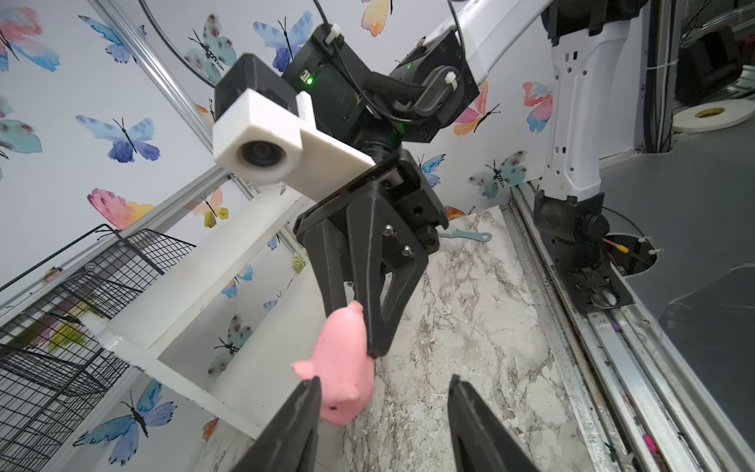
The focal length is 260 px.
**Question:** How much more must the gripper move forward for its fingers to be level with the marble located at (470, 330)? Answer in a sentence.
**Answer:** The forward offset of the marble located at (470, 330) from the gripper's fingertips along the gripper's axis is 12 inches.

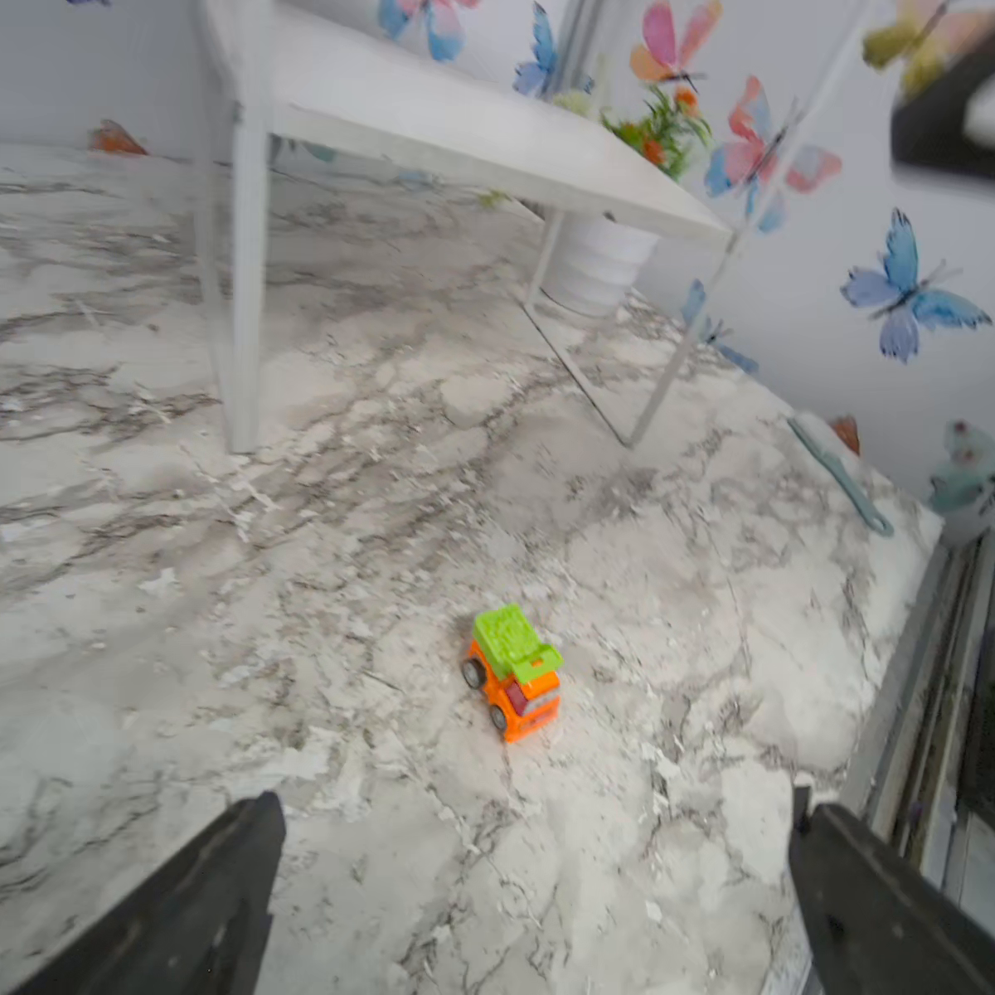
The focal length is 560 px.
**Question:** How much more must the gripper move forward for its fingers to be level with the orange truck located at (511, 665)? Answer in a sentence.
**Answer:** The forward offset of the orange truck located at (511, 665) from the gripper's fingertips along the gripper's axis is 5 inches.

